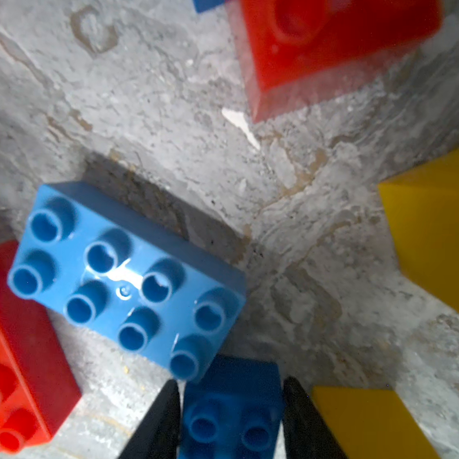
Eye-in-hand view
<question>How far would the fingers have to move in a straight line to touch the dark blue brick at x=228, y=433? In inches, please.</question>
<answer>0.4 inches.</answer>
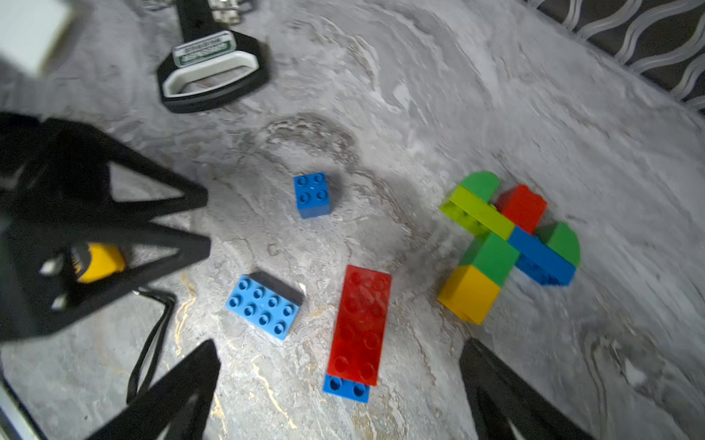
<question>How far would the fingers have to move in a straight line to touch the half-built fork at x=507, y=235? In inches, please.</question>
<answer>8.5 inches.</answer>
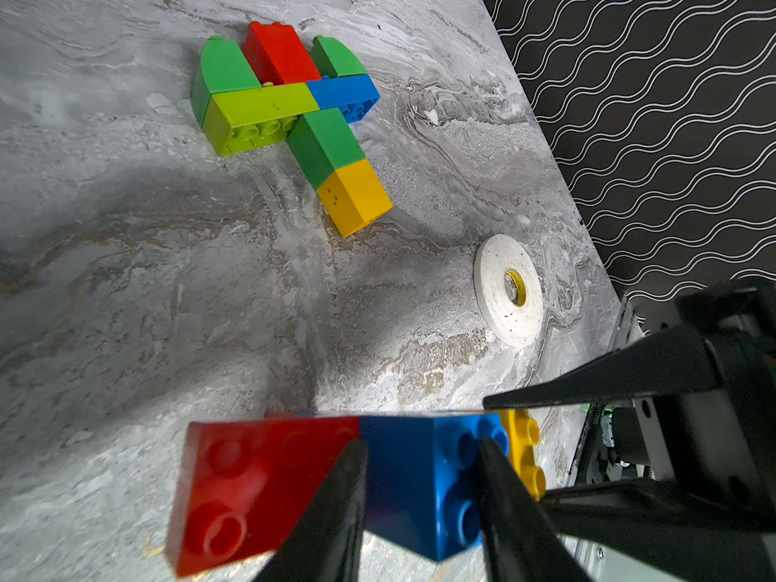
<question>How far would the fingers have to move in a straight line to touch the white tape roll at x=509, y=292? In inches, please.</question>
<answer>11.7 inches.</answer>
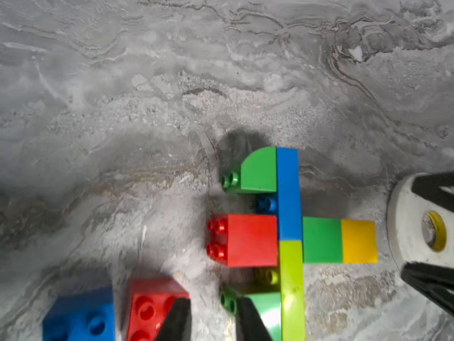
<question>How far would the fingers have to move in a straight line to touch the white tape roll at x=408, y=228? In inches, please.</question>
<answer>10.4 inches.</answer>
